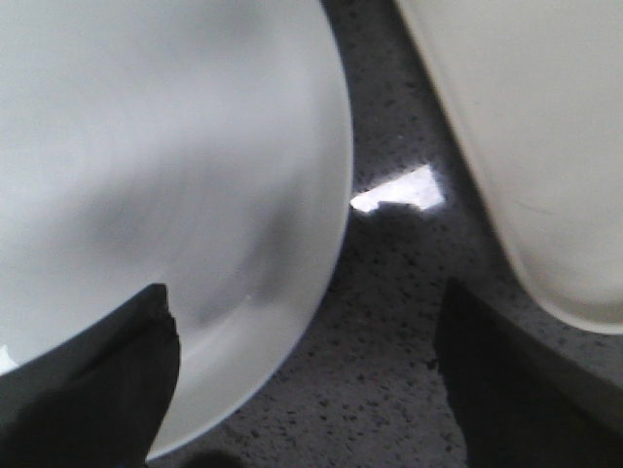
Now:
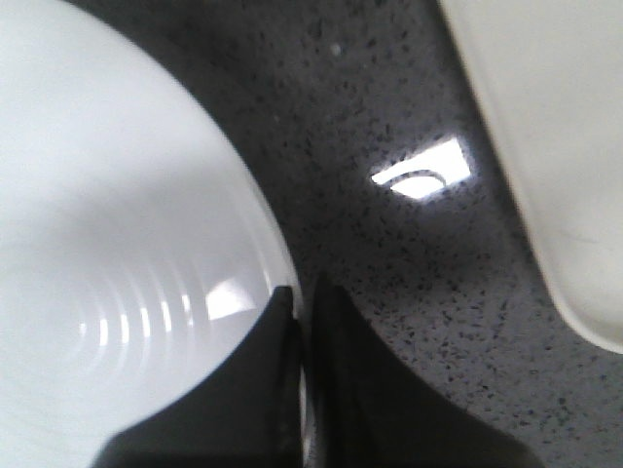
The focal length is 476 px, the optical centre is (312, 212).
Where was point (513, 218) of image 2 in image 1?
[468, 185]
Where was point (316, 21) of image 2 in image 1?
out of view
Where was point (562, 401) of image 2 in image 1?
hidden
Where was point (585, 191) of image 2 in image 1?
[539, 157]
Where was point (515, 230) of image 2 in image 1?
[470, 197]
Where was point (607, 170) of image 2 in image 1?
[561, 136]
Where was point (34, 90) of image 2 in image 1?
out of view
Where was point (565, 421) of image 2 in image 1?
hidden
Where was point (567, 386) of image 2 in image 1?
hidden
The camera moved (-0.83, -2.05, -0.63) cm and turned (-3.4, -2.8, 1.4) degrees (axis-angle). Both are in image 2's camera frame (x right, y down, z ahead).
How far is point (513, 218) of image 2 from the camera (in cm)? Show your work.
In image 1: (468, 185)
Lens distortion: small
Without the rotation = (468, 185) rotated by (3.4, 2.8, -1.4) degrees = (494, 152)
Shift in y = 152 − 218 = -66 px
Pixels from centre = 152 − 212 = -60 px
Depth = (focal length × move down − pixels from centre × move ahead) ÷ shift = (476 × (-2.05) − (-60) × (-0.63)) ÷ (-66) = (-975.8 − 37.8) ÷ (-66) = -1013.6 ÷ (-66) = 15.4 cm
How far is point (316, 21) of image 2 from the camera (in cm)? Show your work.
In image 1: out of view, so can't triangulate
Depth by eye ≈ 13.9 cm
